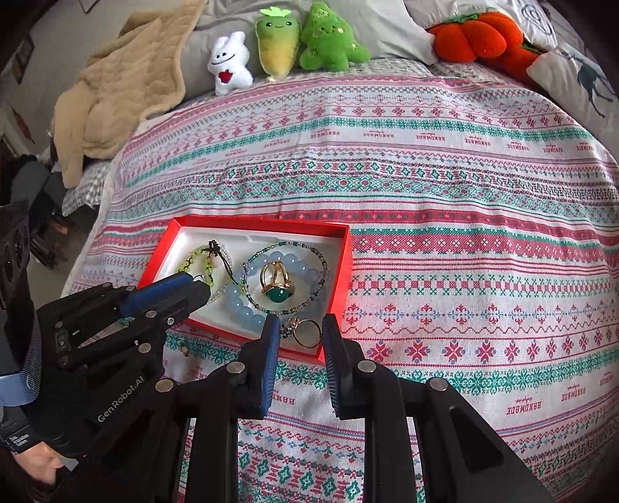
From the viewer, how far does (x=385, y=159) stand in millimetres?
250

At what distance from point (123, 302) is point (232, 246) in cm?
10.8

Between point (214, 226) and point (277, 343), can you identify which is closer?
point (277, 343)

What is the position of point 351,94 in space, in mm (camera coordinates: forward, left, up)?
(297, -74, 258)

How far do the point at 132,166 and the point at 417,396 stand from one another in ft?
2.232

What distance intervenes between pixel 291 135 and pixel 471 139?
0.841 feet

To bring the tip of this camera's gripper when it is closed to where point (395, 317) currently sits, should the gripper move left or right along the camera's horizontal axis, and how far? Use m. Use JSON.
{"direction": "right", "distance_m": 0.072}

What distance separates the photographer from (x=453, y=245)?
18.5cm

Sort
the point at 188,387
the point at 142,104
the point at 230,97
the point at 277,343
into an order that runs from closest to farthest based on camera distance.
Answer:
1. the point at 188,387
2. the point at 277,343
3. the point at 230,97
4. the point at 142,104

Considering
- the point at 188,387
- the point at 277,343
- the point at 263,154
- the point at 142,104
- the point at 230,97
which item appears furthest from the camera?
the point at 142,104

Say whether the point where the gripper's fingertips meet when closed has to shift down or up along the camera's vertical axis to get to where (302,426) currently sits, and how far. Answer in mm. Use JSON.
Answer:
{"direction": "down", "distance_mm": 90}

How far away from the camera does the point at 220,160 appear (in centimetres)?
33.8

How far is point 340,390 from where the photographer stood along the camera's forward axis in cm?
6.5

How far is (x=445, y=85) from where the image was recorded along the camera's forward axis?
258 mm

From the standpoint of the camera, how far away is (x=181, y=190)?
302mm

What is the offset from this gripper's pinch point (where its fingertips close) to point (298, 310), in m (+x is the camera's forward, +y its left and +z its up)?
(0.025, 0.004, 0.005)

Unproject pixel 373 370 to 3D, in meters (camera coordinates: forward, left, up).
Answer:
(0.070, -0.023, -0.035)

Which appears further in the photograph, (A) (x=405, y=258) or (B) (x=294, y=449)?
(A) (x=405, y=258)

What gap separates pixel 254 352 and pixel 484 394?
17.0cm

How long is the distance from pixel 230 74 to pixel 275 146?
0.380 meters

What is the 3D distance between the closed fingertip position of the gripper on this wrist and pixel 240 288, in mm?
69

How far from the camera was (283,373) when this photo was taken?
0.561 feet

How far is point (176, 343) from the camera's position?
209mm

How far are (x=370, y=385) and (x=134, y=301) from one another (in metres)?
0.149

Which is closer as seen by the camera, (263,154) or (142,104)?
(263,154)

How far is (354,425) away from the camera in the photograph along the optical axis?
0.138 meters

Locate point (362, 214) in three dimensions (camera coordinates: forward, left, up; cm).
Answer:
(22.4, -5.7, 4.6)
